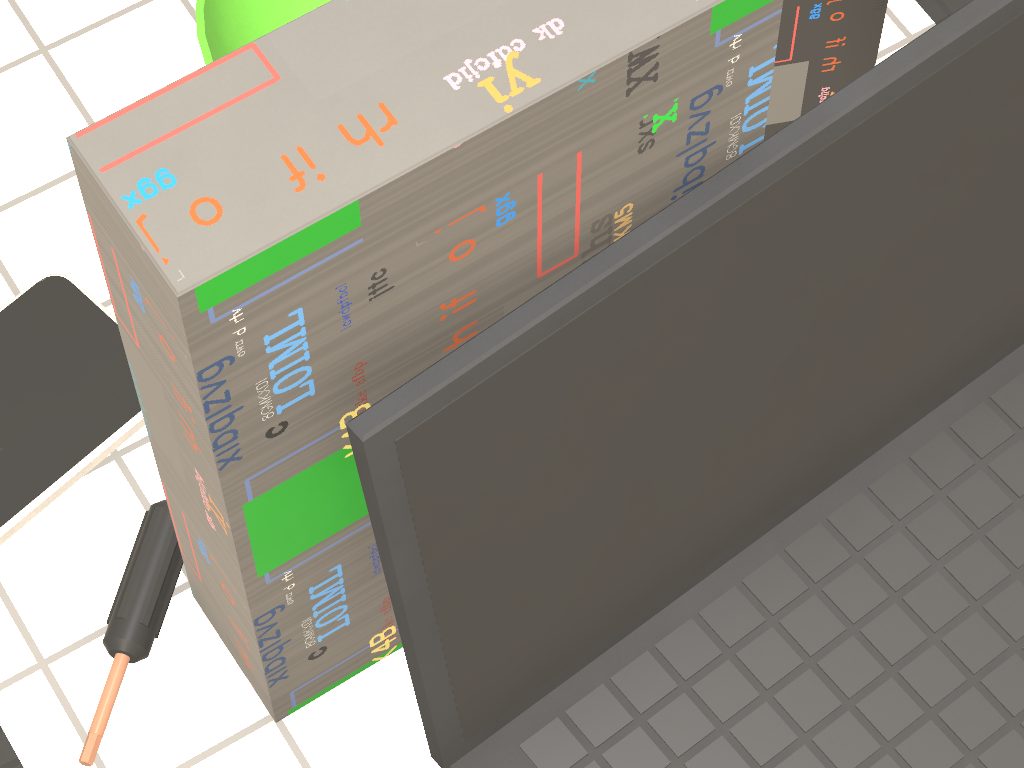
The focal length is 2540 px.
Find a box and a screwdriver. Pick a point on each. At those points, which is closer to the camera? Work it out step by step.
Box: at (374, 257), depth ≈ 64.3 cm
Screwdriver: at (137, 611), depth ≈ 84.4 cm
Comparison: 64.3 < 84.4
Closer: box
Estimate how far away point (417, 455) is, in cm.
68.9
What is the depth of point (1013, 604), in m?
0.847
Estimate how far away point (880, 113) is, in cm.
73.0
